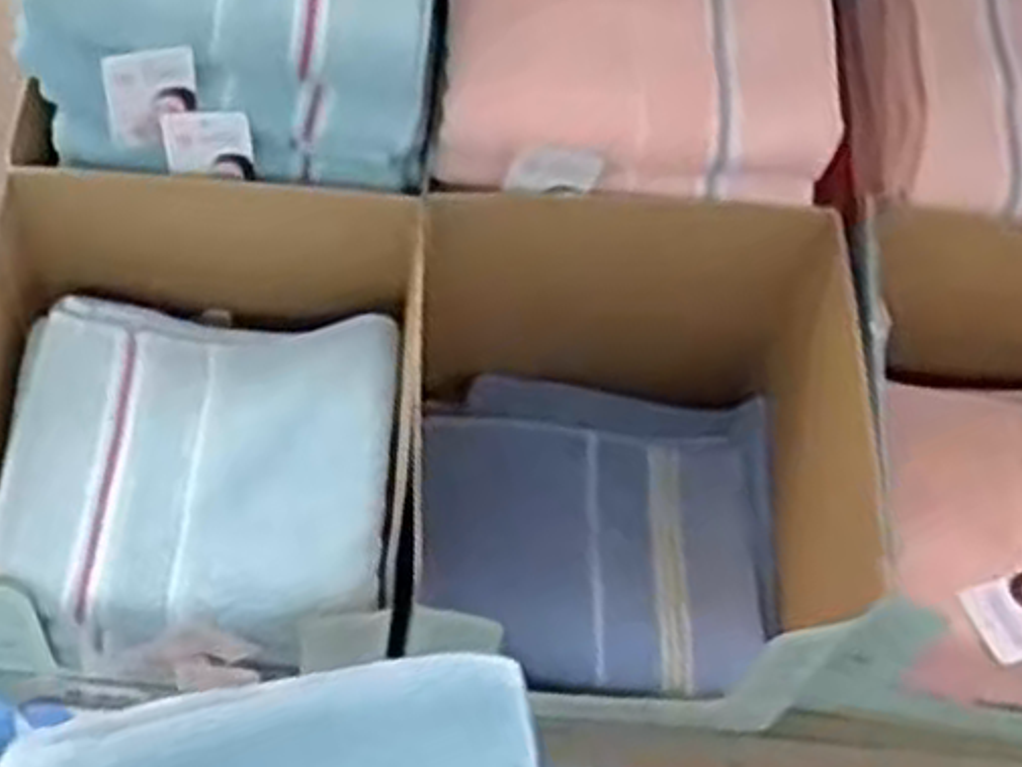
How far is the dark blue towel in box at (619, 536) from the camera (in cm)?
76.8
